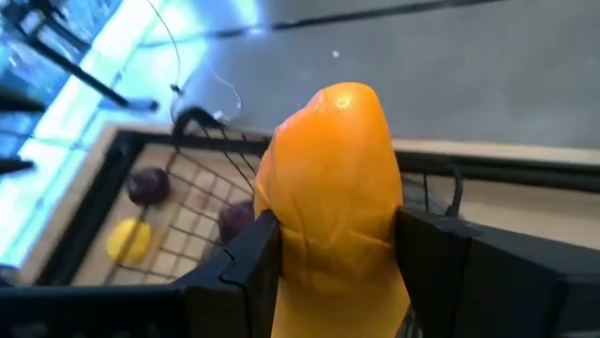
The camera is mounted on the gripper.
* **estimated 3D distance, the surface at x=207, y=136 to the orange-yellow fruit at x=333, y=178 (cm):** 45.0
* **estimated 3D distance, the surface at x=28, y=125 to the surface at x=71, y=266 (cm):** 313.1
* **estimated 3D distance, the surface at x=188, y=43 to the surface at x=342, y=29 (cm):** 138.6
